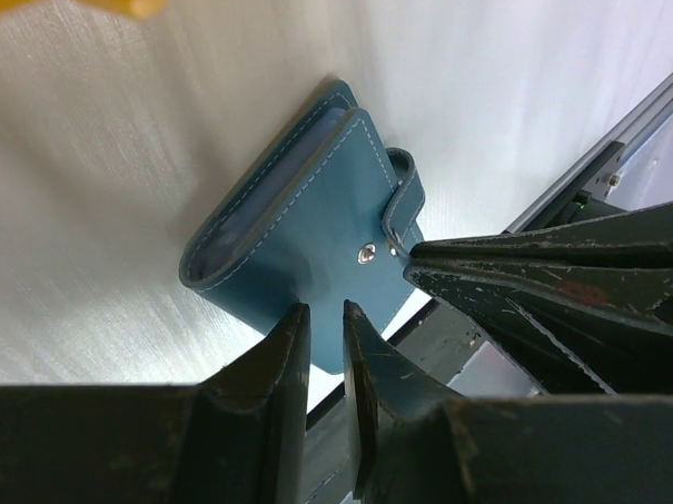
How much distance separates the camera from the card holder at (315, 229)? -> The card holder at (315, 229) has a depth from the camera of 0.138 meters.
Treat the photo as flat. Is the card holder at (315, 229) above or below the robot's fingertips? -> In the photo, the card holder at (315, 229) is above the robot's fingertips.
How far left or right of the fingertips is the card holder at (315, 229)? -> The left/right displacement of the card holder at (315, 229) relative to the tool tip is 0.003 meters left.
